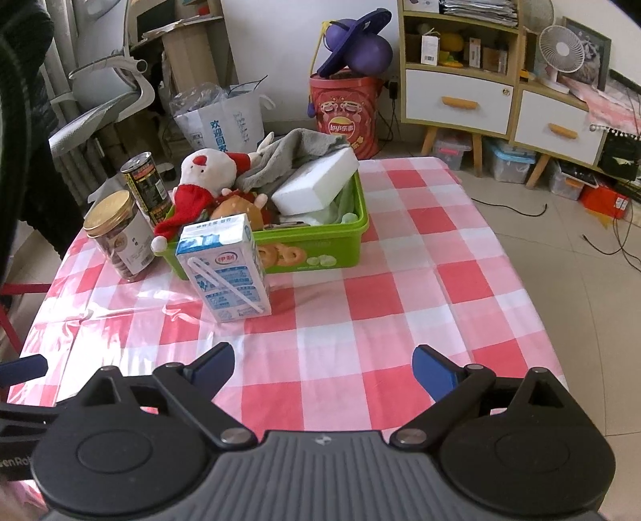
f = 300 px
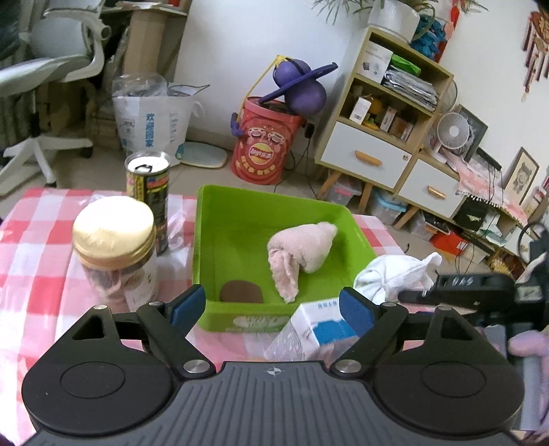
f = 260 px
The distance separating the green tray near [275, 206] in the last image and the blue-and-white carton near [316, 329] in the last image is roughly 24.9 centimetres.
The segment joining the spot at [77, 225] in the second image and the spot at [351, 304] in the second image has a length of 23.0 centimetres.
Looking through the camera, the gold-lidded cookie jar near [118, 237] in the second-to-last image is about 31.9 centimetres away.
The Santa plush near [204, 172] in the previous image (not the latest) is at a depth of 31.0 centimetres.
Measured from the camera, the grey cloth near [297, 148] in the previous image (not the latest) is 34.8 centimetres away.
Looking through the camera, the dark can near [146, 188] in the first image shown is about 37.0 centimetres away.
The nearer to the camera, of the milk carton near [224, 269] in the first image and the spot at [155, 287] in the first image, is the milk carton near [224, 269] in the first image.
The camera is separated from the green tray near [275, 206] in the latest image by 40.4 centimetres.
